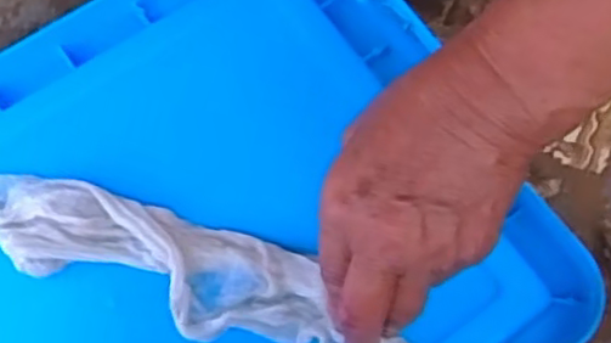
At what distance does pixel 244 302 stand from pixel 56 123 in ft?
0.479

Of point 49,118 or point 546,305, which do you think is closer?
point 546,305

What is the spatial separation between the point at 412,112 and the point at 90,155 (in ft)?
0.656

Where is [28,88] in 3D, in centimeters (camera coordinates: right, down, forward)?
(-15.1, -4.6, 44.3)

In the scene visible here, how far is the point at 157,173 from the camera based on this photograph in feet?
1.432

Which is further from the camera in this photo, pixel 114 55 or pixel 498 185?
pixel 114 55

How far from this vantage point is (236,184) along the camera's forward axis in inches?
17.07

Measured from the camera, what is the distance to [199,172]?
17.19 inches

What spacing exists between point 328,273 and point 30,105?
20.0 cm

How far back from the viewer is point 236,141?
444 millimetres

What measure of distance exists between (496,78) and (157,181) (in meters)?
0.205

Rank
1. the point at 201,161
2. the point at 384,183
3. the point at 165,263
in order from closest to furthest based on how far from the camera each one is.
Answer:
the point at 384,183, the point at 165,263, the point at 201,161

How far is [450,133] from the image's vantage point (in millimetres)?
311

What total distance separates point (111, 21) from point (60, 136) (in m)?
0.071

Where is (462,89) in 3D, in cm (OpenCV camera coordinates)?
(6.1, -3.2, 30.8)

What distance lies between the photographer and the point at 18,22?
476 mm

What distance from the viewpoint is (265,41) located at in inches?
18.00

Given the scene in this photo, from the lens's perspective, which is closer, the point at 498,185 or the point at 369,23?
the point at 498,185

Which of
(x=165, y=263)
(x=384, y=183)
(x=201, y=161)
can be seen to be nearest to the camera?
(x=384, y=183)

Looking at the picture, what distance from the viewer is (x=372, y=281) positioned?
328 millimetres

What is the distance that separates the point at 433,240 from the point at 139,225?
6.18 inches

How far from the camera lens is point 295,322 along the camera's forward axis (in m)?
0.394

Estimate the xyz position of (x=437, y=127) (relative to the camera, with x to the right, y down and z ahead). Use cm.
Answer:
(5.2, -1.7, 31.2)
